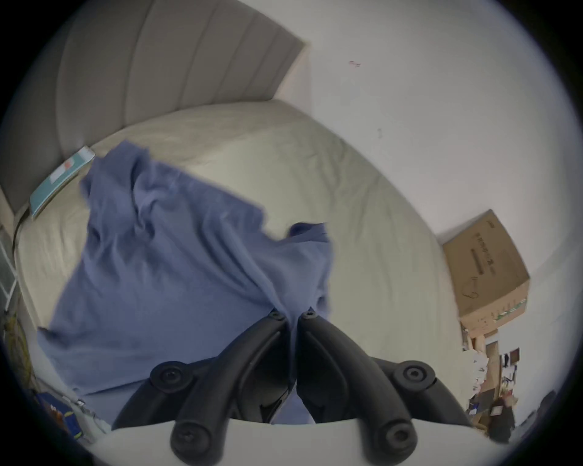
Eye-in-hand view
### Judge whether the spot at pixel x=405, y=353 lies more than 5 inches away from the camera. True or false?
True.

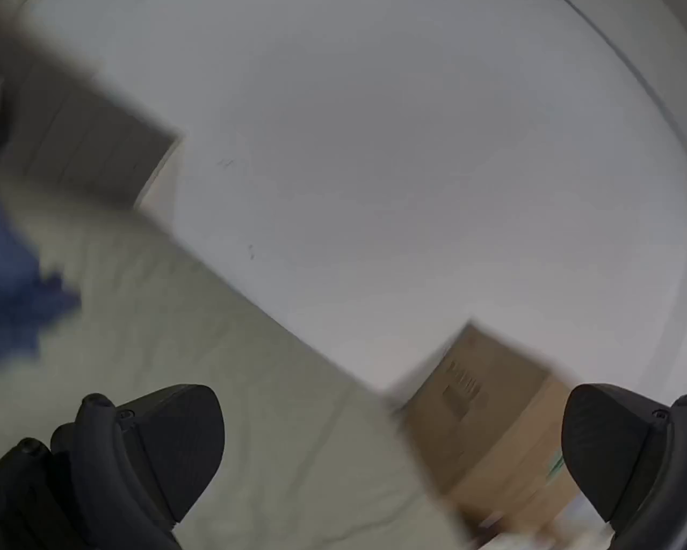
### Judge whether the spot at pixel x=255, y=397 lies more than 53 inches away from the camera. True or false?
False.

